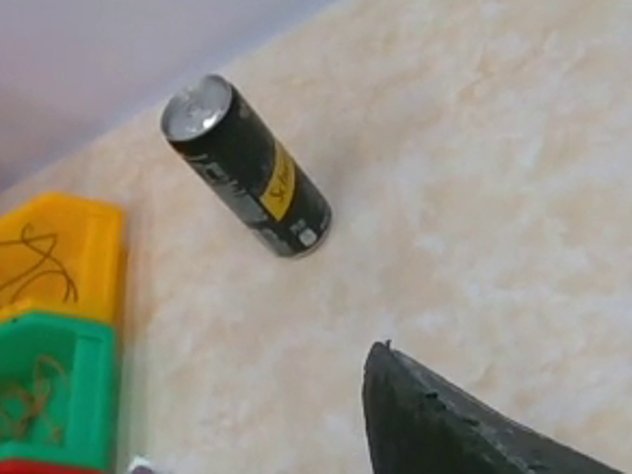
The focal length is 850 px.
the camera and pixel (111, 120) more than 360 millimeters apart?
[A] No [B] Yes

B

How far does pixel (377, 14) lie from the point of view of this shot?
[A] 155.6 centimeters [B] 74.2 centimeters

B

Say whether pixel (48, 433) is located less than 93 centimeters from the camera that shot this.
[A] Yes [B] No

A

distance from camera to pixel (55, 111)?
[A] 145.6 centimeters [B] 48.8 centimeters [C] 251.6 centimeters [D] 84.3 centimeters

D

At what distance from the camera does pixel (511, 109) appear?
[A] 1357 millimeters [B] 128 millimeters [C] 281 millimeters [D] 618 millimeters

D

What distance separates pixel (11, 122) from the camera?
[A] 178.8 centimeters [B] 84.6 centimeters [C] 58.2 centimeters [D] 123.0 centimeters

B

